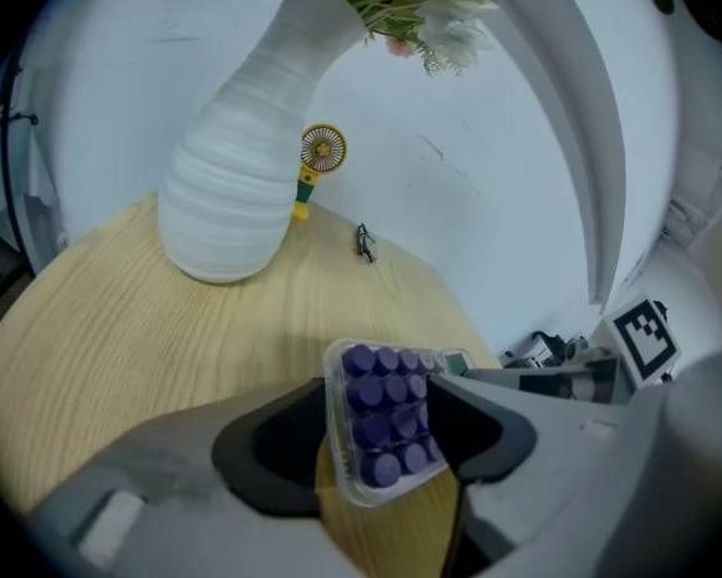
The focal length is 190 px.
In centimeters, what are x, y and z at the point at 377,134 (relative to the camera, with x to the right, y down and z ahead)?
(3.0, -30.7, 30.9)

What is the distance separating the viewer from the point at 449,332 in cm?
28.8

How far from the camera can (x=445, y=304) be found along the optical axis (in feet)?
1.238

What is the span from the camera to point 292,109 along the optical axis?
79mm

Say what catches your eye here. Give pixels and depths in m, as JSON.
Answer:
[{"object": "white vase", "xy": [238, 168], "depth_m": 0.081}, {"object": "calculator", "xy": [385, 406], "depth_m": 0.097}]

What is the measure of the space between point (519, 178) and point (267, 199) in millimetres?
638

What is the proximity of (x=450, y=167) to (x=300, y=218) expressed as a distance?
36.0 centimetres

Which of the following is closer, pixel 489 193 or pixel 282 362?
pixel 282 362

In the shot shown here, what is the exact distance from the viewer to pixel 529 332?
44.30 inches

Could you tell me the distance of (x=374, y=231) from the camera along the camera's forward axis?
45.3cm

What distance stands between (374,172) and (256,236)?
13.30 inches

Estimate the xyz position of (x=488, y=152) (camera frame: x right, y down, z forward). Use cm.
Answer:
(30.9, -33.5, 34.0)

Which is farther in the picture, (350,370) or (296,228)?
(296,228)

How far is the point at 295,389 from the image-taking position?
0.078 m

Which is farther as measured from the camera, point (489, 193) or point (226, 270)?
point (489, 193)

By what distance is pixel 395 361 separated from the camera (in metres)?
0.110

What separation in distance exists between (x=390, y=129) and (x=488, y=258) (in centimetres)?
51.2

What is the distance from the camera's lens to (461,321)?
14.06 inches
